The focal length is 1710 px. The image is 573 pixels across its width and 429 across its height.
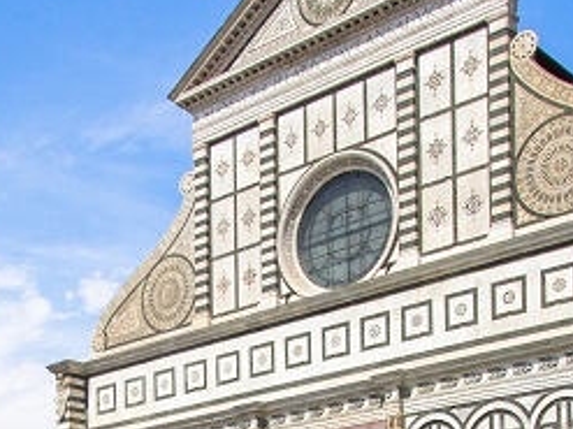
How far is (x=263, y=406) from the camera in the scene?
134 feet

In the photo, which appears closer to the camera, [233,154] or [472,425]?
[472,425]

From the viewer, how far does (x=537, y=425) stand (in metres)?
35.1

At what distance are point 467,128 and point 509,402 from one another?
6.18 meters

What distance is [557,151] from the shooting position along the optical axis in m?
35.8

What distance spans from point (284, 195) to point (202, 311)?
390 centimetres

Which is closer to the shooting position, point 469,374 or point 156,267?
point 469,374

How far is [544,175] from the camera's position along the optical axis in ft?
118

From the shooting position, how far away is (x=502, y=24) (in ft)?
123

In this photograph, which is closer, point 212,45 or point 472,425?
point 472,425

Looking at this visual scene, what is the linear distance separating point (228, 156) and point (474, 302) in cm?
985

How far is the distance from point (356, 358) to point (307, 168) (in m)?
5.08

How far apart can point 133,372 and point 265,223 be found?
632 cm

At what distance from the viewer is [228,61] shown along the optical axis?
44.6 meters

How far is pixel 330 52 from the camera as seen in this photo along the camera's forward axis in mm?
41693

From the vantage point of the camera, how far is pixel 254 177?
141ft

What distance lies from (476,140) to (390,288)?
151 inches

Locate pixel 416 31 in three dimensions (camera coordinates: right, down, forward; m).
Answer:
(2.92, -4.15, 39.46)

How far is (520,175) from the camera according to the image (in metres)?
36.4

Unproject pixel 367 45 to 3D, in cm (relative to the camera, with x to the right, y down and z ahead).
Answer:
(188, -396, 4069)

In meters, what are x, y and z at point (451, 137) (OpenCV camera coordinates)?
(3.59, -1.67, 38.09)
